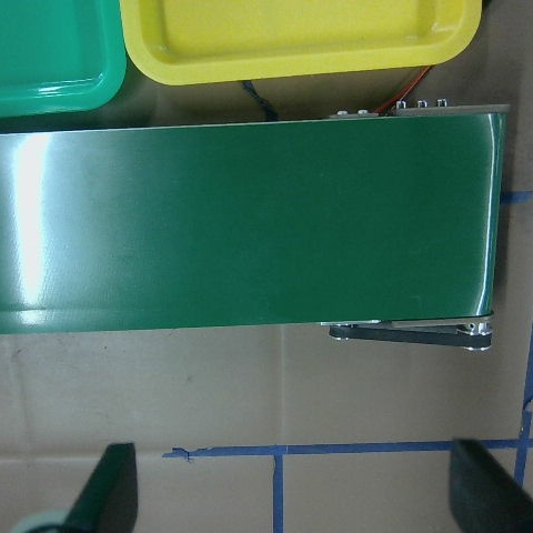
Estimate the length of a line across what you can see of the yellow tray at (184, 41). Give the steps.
True size ≈ 25.2 cm
Edge pixels: (126, 42), (468, 42)
Size in pixels = 468 − 126 = 342 px
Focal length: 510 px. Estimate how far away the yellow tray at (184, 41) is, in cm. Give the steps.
Depth = focal length × true size / size in pixels = 510 × 25.2 / 342 = 37.6 cm
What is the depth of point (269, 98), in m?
0.417
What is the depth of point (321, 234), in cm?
37.3
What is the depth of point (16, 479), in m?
0.509
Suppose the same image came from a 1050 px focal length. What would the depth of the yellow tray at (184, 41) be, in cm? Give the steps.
Depth = focal length × true size / size in pixels = 1050 × 25.2 / 342 = 77.4 cm
